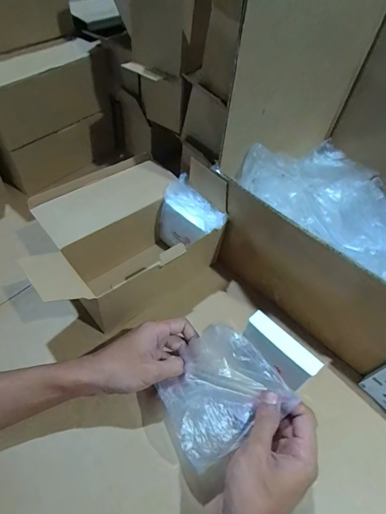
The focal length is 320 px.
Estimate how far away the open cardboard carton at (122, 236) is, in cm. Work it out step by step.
Edges: (36, 291), (221, 178)
Actual size ≈ 31.6 cm
Size in the image = sqrt((221 - 36)^2 + (291 - 178)^2) = 217 px
Depth = focal length * actual size / size in the image = 320 * 31.6 / 217 = 46.6 cm
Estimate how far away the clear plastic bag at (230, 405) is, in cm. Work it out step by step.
Edges: (179, 446), (280, 375)
Actual size ≈ 13.1 cm
Size in the image = sqrt((280 - 179)^2 + (446 - 375)^2) = 123 px
Depth = focal length * actual size / size in the image = 320 * 13.1 / 123 = 34.1 cm
